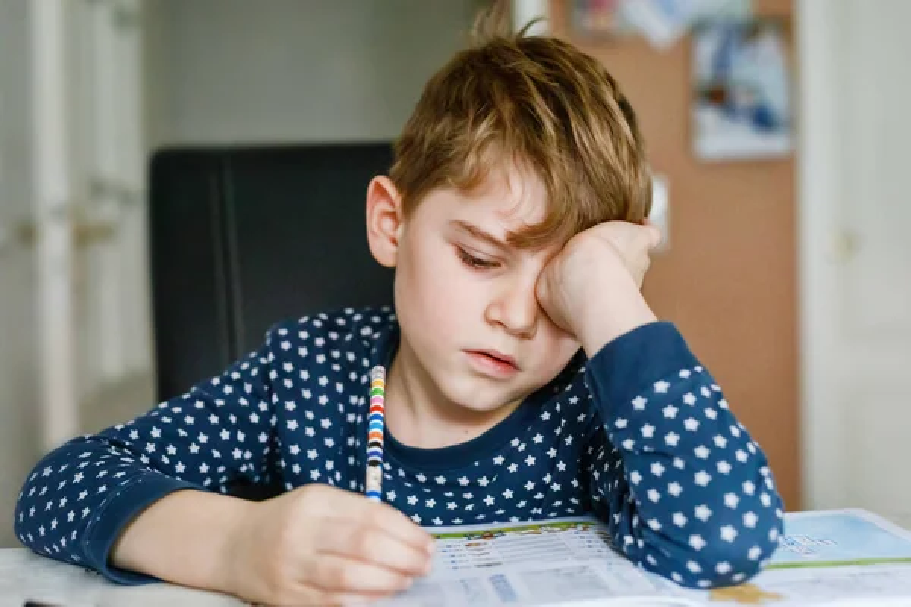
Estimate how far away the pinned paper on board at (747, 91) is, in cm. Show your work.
Edges: (741, 22), (741, 160)
Physical span ≈ 35.8 cm
Span in the image = 160 - 22 = 138 px
Focal length ≈ 960 px
Depth = focal length * physical span / span in the image = 960 * 35.8 / 138 = 249.0 cm
